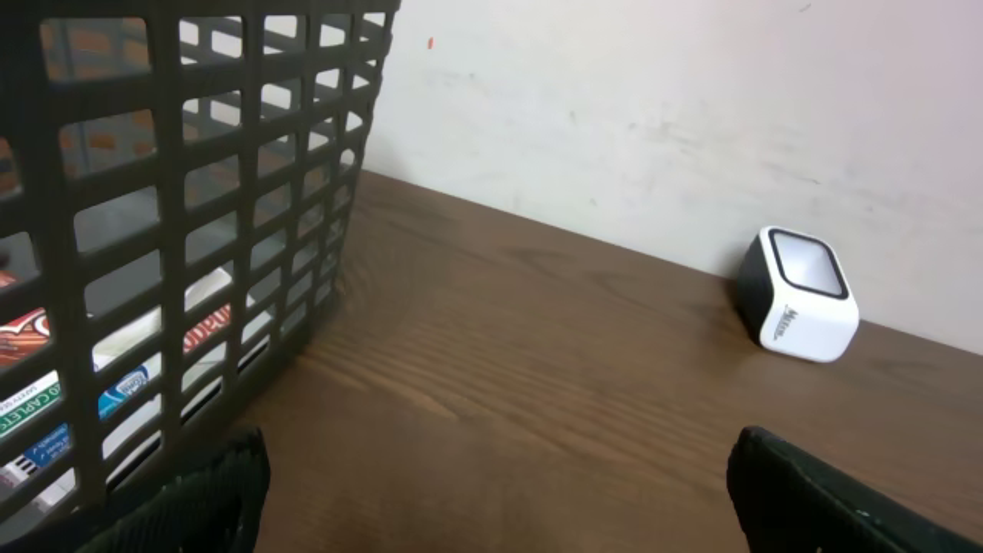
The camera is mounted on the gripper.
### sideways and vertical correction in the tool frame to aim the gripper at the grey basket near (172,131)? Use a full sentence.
Aligning the claw with the grey basket near (172,131) in gripper coordinates takes 9.3 centimetres left and 4.7 centimetres up.

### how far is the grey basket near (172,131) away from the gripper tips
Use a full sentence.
Distance from the claw tips to the grey basket near (172,131) is estimated at 12.9 centimetres.

